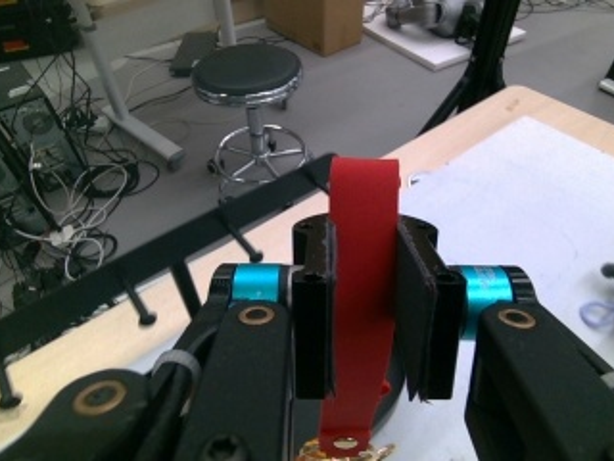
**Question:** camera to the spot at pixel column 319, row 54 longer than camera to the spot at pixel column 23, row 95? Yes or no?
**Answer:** Yes.

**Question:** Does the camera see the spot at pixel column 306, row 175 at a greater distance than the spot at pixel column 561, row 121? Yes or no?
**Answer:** No.

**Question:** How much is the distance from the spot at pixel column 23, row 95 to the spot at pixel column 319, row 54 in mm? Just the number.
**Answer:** 1422

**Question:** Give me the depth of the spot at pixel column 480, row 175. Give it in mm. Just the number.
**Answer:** 564

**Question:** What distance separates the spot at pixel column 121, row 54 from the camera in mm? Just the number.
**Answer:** 1649

